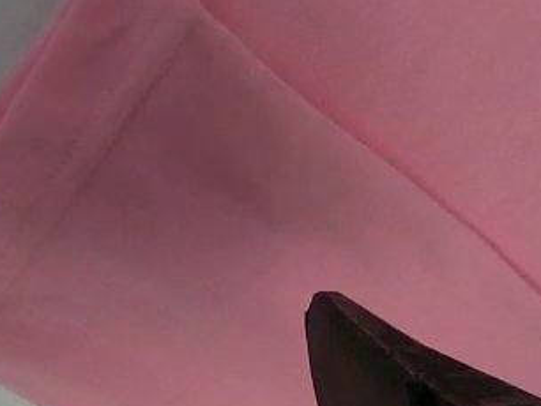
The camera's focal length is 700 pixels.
[request] Distance from camera: which is greater, the surface at (274, 29) or the surface at (508, 306)?
[reply] surface at (508, 306)
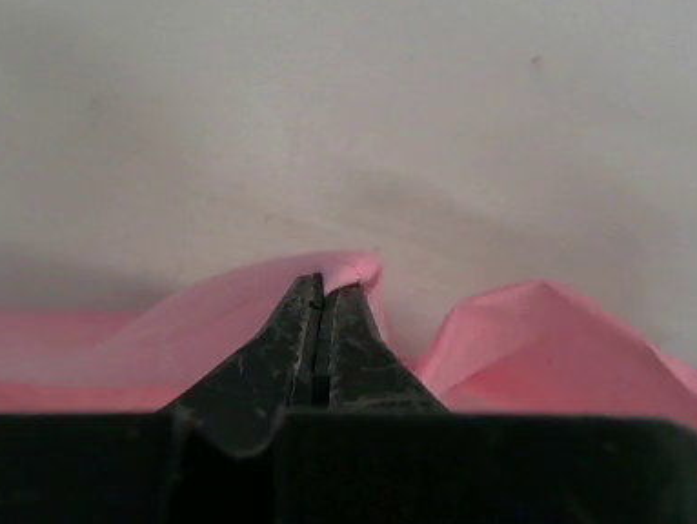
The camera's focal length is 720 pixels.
[request] Distance from camera: which is greater, the surface at (26, 128) or the surface at (650, 10)?
[reply] surface at (650, 10)
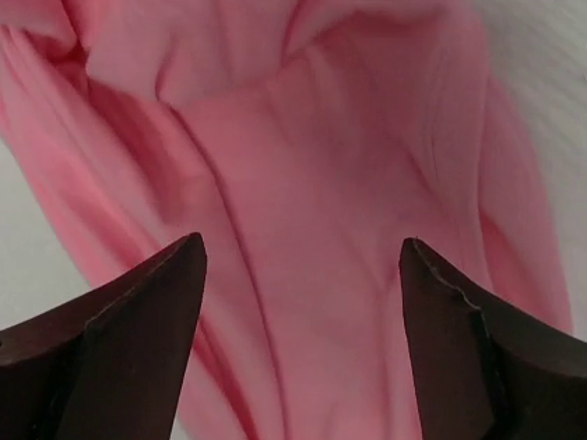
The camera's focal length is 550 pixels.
[request] Distance from camera: which is greater, the surface at (460, 46) or the surface at (227, 351)?
[reply] surface at (227, 351)
